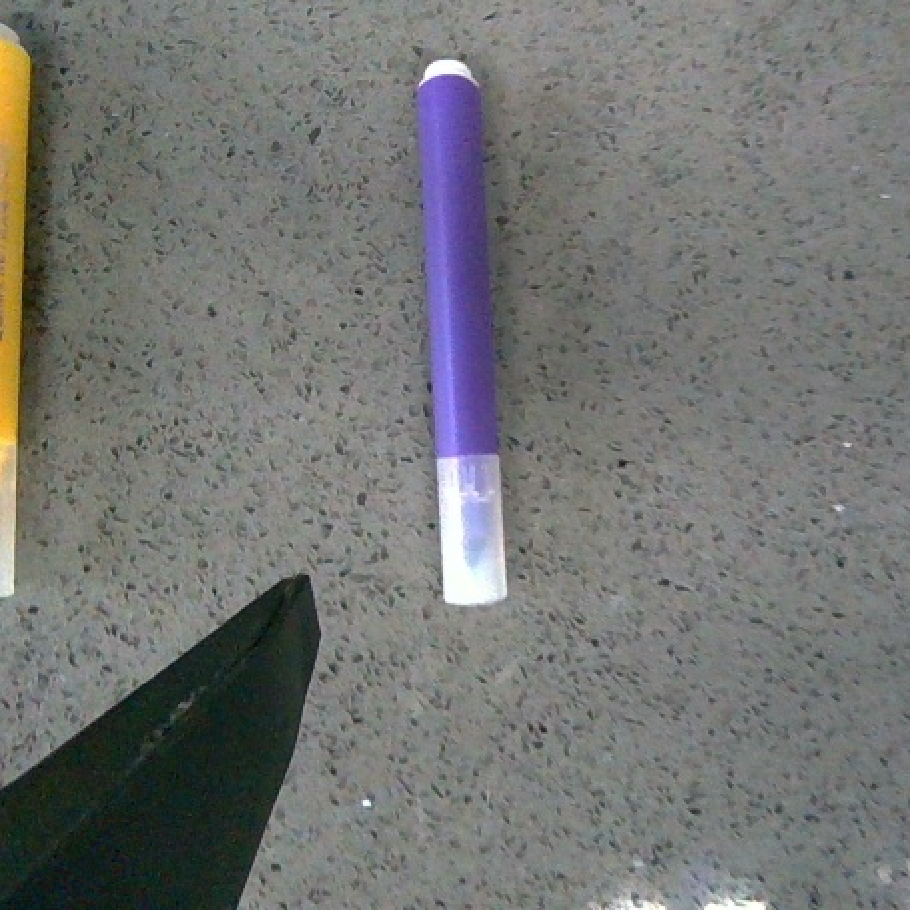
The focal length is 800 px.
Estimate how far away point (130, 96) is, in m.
0.196
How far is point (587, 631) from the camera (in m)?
0.198
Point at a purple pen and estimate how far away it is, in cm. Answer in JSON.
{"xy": [461, 312], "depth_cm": 19.2}
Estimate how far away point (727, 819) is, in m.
0.198
